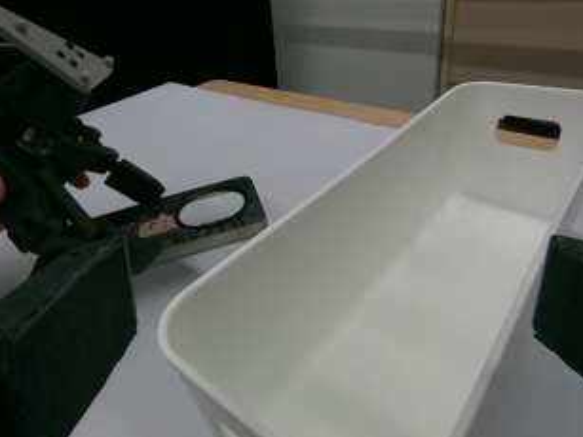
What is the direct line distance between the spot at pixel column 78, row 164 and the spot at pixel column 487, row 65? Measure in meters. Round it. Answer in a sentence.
The Euclidean distance from the spot at pixel column 78, row 164 to the spot at pixel column 487, row 65 measures 1.41 meters.
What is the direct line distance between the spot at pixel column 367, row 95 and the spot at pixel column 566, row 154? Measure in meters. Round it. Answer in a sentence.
The Euclidean distance from the spot at pixel column 367, row 95 to the spot at pixel column 566, row 154 measures 1.50 meters.
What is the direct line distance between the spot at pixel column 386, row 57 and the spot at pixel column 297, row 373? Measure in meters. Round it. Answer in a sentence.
The Euclidean distance from the spot at pixel column 386, row 57 to the spot at pixel column 297, row 373 measures 1.54 meters.
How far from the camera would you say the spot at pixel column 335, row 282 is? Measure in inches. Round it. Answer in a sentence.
Seen from the camera, the spot at pixel column 335, row 282 lies at a depth of 9 inches.
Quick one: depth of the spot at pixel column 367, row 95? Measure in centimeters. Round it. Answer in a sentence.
From where the picture was taken, the spot at pixel column 367, row 95 is about 169 centimeters away.
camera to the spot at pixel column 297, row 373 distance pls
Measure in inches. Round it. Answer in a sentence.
The spot at pixel column 297, row 373 sits 8 inches from the camera.
